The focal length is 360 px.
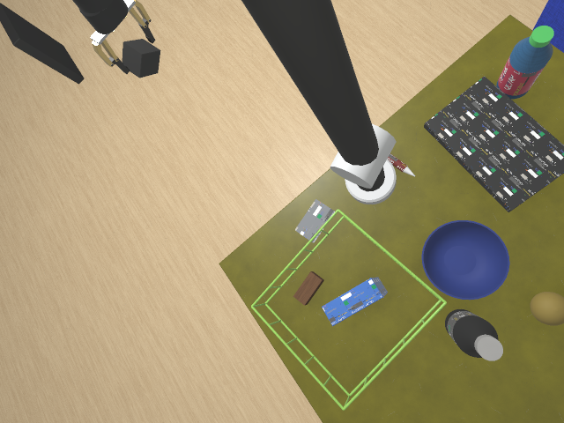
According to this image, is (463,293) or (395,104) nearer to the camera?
(463,293)

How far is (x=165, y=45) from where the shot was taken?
7.029 feet

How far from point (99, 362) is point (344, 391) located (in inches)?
66.35

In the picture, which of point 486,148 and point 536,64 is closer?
point 536,64

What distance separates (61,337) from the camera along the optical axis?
2.022 metres

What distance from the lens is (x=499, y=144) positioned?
2.256 feet

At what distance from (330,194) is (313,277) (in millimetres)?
189

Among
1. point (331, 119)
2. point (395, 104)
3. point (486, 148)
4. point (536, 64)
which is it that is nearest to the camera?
point (331, 119)

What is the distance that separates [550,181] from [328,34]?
0.584 m

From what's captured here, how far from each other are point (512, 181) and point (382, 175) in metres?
0.243

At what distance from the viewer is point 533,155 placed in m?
0.666

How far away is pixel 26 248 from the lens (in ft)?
7.296

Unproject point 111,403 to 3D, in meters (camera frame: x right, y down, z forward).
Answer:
(-0.884, 0.994, 1.846)

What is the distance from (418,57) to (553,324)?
4.546 feet

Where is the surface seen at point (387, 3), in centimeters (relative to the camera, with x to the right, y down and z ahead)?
(51.3, -101.5, 173.3)

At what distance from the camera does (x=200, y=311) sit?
177.3 centimetres

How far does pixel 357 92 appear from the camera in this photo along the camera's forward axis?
0.397 m

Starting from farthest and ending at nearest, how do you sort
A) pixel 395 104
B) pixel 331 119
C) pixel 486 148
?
pixel 395 104 > pixel 486 148 > pixel 331 119

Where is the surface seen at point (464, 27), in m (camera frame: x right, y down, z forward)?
(0.819, -0.823, 1.595)

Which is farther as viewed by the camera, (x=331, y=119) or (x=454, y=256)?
(x=454, y=256)

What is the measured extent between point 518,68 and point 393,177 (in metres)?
0.280

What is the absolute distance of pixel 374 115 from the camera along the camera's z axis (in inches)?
65.36

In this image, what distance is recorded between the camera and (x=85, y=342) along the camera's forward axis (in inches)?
77.23
